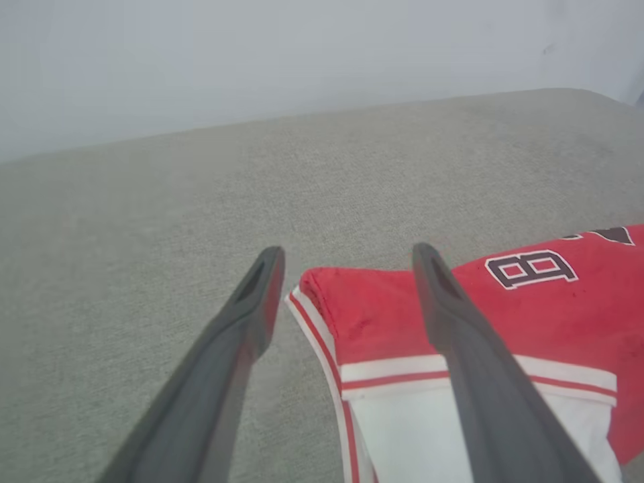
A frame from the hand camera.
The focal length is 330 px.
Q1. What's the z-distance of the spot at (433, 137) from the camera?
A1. 0.393 m

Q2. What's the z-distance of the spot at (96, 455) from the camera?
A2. 0.181 m

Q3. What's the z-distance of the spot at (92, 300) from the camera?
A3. 0.244 m

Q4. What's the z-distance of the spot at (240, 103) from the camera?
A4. 0.600 m

